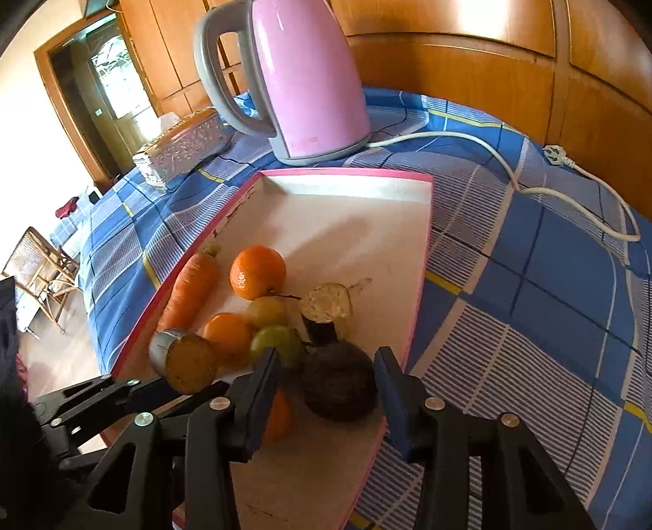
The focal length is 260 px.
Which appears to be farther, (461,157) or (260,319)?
(461,157)

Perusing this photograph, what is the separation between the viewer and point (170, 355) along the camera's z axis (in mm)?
106

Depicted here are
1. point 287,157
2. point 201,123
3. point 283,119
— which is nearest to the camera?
point 283,119

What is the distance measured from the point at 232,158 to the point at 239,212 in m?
0.216

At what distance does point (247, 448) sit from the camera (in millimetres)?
58

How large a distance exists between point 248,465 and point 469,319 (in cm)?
16.4

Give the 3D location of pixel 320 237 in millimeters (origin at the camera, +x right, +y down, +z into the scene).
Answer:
(-4, -23, 220)

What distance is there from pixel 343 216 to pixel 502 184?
0.157 m

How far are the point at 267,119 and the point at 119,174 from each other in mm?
4020

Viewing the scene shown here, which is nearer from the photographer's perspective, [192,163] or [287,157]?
[287,157]

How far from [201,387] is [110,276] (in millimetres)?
287

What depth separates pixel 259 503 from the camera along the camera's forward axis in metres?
0.096

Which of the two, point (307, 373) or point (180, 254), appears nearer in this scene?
point (307, 373)

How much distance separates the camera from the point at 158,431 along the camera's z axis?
0.058 m

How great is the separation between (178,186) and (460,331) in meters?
0.475

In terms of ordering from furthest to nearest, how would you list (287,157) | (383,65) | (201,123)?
(201,123), (383,65), (287,157)

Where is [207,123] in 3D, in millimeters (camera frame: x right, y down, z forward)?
(-217, -263, 401)

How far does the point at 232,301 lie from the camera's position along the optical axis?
0.194 m

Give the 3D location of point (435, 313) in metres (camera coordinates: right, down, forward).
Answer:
(0.071, 0.031, 0.159)

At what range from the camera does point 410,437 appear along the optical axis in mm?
62

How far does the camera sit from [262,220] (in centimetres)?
25.5

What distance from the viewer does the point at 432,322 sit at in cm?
15.6

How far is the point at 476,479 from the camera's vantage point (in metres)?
0.088
